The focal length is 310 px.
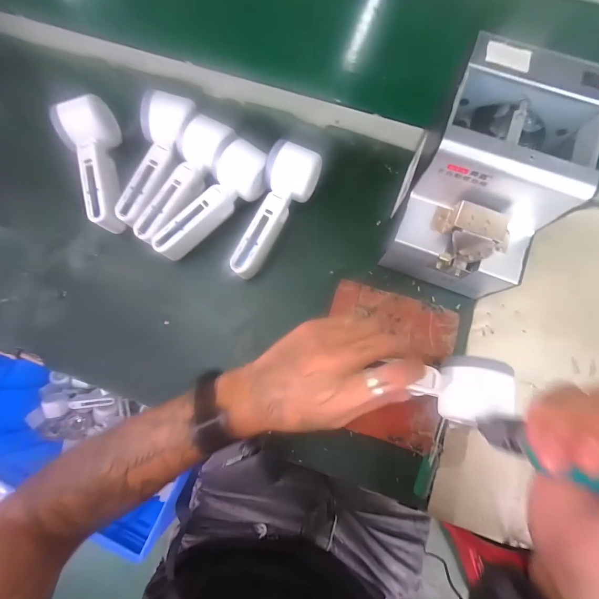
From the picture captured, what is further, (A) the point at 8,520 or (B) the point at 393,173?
(B) the point at 393,173

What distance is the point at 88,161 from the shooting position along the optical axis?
0.350m

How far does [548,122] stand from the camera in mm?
277

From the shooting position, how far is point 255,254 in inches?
13.53

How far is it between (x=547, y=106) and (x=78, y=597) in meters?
1.507

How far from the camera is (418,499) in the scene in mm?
316

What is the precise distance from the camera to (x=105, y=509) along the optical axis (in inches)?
10.24

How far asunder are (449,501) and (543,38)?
137.6cm

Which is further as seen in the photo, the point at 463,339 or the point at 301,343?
the point at 463,339

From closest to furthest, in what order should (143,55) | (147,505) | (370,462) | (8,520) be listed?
(8,520) → (370,462) → (143,55) → (147,505)

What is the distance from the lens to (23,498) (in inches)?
9.62

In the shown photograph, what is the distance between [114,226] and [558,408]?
437 mm

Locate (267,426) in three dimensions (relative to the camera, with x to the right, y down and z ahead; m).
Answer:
(-0.027, 0.107, 0.259)

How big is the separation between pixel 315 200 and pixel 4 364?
0.806m

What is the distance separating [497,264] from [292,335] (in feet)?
0.666

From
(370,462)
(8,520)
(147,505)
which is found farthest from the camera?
(147,505)

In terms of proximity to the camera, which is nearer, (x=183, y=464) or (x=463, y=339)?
(x=183, y=464)

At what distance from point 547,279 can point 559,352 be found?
8.5 centimetres

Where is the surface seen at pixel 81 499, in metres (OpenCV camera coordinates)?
(-0.180, 0.165, 0.254)

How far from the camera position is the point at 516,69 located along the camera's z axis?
254 millimetres

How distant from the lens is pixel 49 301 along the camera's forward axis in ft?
1.199

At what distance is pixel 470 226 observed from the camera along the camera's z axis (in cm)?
27.5

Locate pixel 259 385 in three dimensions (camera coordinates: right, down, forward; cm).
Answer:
(-3.4, 7.3, 26.3)
